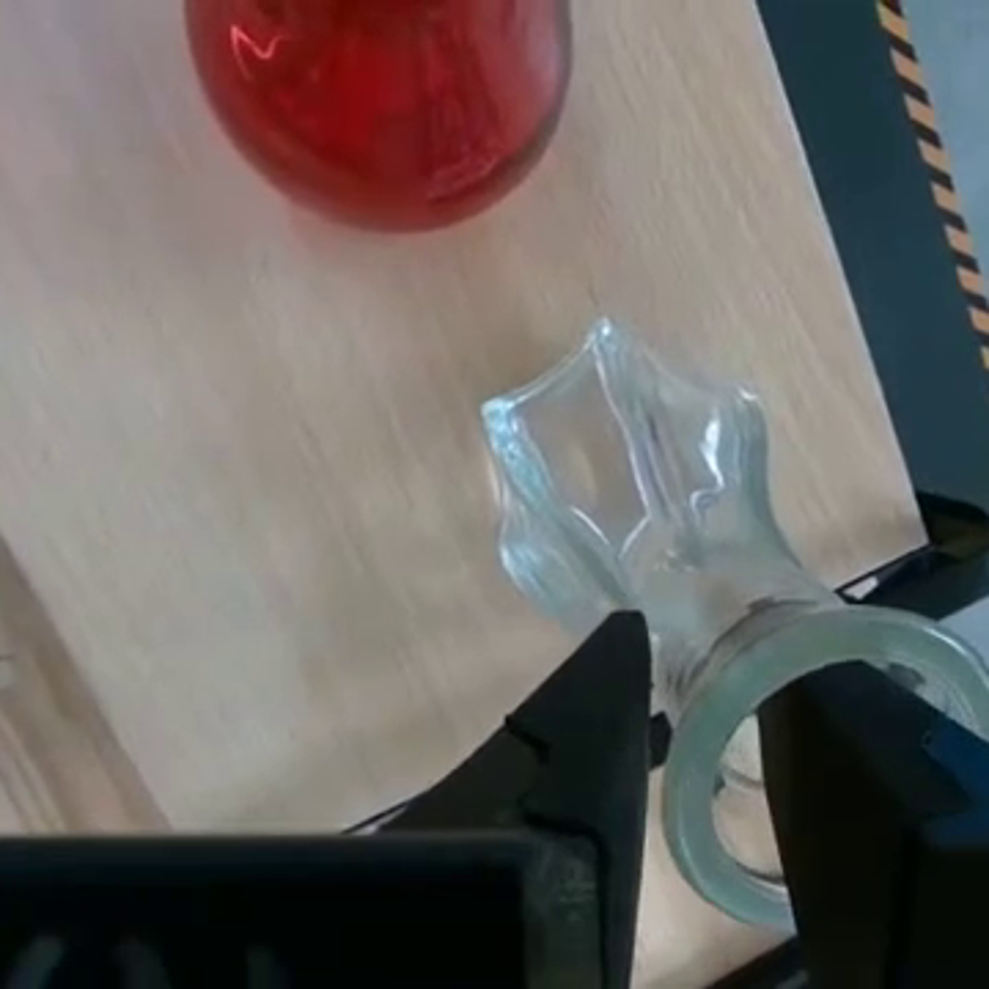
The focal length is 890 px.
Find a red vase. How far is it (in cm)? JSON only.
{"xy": [388, 97], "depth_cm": 14.2}
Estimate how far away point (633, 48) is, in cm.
19.9
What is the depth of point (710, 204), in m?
0.21
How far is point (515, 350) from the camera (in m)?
0.20
